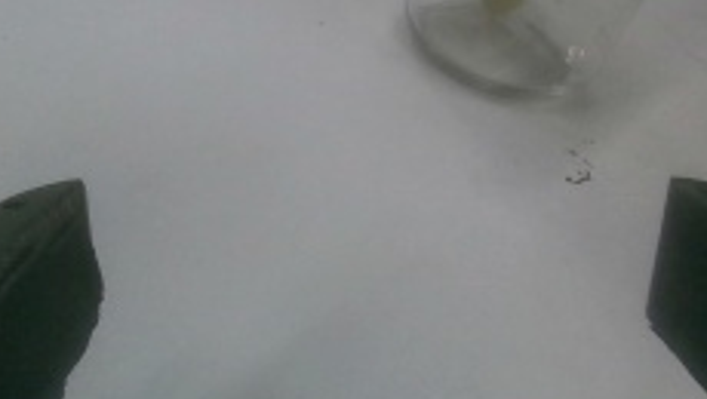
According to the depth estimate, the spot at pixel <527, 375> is 181 millimetres from the camera.
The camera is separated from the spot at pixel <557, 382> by 182 millimetres.
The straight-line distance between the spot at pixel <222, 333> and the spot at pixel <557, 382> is 89 millimetres.
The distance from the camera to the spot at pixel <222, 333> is 165 millimetres.
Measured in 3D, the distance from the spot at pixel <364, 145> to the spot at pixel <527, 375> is 89 millimetres.
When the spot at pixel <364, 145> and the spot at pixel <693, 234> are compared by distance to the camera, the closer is the spot at pixel <693, 234>.
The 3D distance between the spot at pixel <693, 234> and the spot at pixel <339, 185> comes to 130 millimetres.
